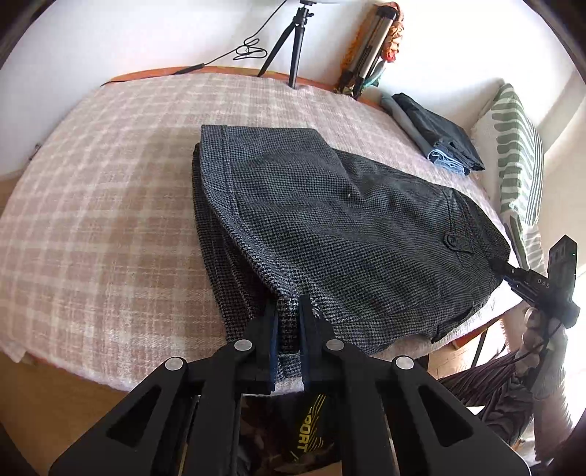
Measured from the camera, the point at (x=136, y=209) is eighteen centimetres away.
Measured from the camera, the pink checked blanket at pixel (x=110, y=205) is seventeen centimetres away.
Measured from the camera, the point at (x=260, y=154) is twenty-two centimetres away.
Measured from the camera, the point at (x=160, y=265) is sixteen centimetres away.
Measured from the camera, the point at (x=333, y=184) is twenty-three centimetres away.
